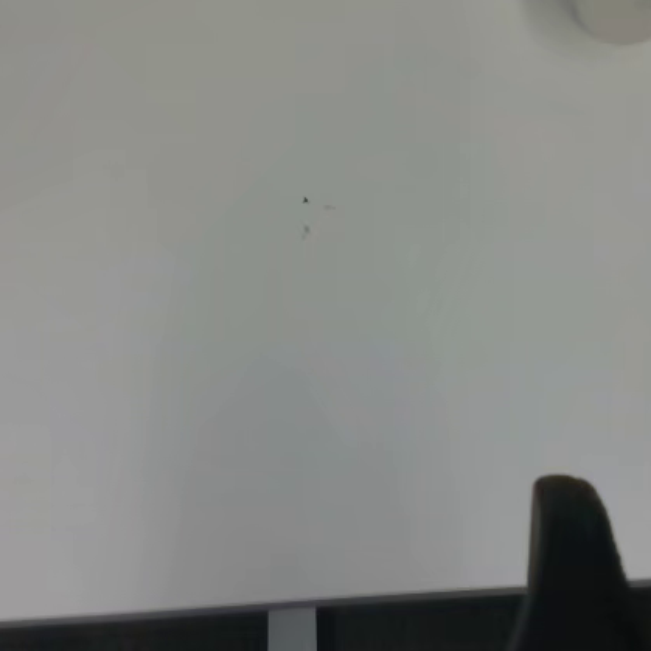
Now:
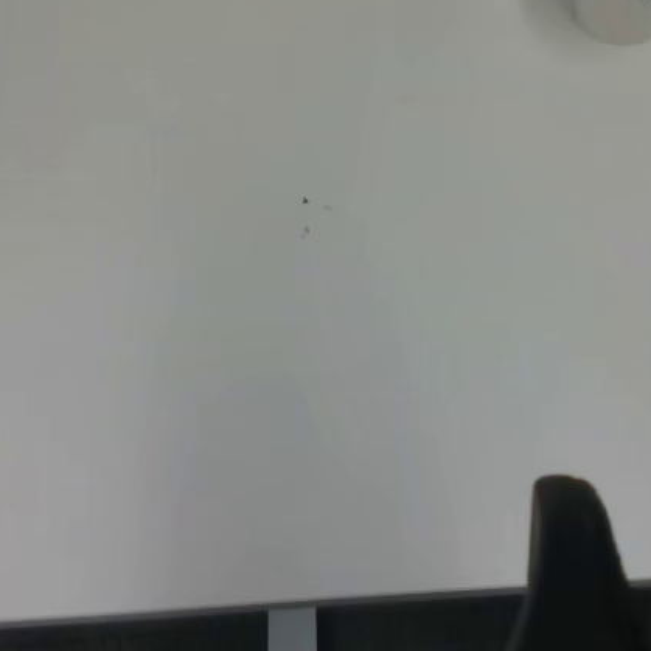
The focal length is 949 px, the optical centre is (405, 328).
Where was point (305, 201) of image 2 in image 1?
[305, 200]
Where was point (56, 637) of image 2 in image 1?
[56, 638]
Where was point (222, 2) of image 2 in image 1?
[222, 1]
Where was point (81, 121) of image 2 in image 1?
[81, 121]
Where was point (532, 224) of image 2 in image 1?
[532, 224]
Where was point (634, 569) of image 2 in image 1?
[634, 570]
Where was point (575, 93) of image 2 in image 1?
[576, 93]
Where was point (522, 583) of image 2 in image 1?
[523, 582]
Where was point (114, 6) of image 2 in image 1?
[113, 6]
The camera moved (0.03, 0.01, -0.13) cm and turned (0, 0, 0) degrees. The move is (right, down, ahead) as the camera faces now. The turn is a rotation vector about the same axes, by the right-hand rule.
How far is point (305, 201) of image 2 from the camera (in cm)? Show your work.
Same point in image 1: (305, 200)
Lens distortion: small
With the camera's turn undone = (305, 200) rotated by (0, 0, 0) degrees = (305, 200)
Disparity in y = 200 - 201 = -1 px, too small to triangulate
Estimated depth ≈ 57.9 cm
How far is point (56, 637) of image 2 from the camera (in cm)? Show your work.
Same point in image 1: (56, 638)
Lens distortion: small
With the camera's turn undone = (56, 638) rotated by (0, 0, 0) degrees = (56, 638)
Disparity in y = 638 - 637 = 1 px, too small to triangulate
Estimated depth ≈ 136.8 cm
